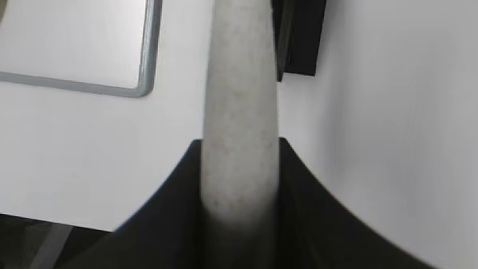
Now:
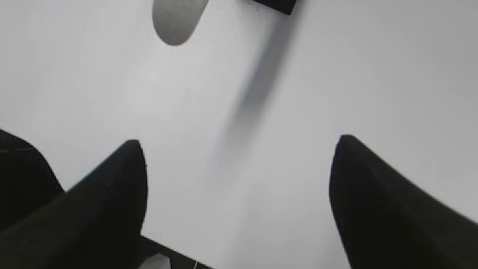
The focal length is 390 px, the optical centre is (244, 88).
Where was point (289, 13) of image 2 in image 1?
[313, 74]
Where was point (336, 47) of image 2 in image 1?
[364, 93]
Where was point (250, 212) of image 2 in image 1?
hidden
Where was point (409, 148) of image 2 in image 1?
[447, 164]
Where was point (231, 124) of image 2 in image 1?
hidden
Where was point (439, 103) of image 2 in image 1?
[468, 119]
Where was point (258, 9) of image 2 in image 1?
[284, 78]
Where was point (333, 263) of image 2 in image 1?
hidden
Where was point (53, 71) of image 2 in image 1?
[136, 179]
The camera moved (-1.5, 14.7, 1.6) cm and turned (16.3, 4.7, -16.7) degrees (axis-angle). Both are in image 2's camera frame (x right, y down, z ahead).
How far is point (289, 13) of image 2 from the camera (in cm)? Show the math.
In image 1: (313, 74)
Lens distortion: small
Without the rotation = (313, 74) rotated by (-16.3, -4.7, 16.7) degrees = (267, 202)
Shift in y = 202 − 13 = 189 px
Pixels from centre = 202 − 88 = 114 px
Depth = (focal length × move down − pixels from centre × move ahead) / shift = (390 × 14.7 − 114 × 1.6) / 189 = (5733 − 182.4) / 189 = 5550.6 / 189 = 29.4 cm
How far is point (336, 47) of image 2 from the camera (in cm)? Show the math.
In image 1: (364, 93)
Lens distortion: small
Without the rotation = (364, 93) rotated by (-16.3, -4.7, 16.7) degrees = (313, 236)
Shift in y = 236 − 47 = 189 px
Pixels from centre = 236 − 88 = 148 px
Depth = (focal length × move down − pixels from centre × move ahead) / shift = (390 × 14.7 − 148 × 1.6) / 189 = (5733 − 236.8) / 189 = 5496.2 / 189 = 29.1 cm
